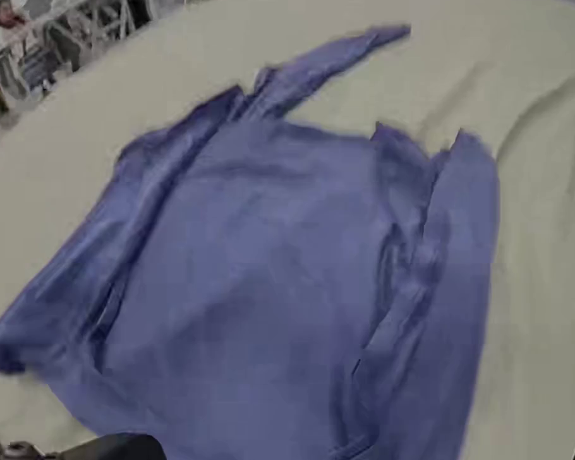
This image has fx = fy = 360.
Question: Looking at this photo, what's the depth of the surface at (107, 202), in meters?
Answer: I'd say 0.423m.

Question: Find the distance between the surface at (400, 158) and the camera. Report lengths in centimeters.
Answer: 34.2cm or so.

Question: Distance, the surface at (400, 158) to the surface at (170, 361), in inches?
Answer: roughly 11.0in

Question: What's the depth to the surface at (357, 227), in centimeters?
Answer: It's about 29.9cm away.

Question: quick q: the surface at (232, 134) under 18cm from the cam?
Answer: No

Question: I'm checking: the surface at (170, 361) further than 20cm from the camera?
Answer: Yes

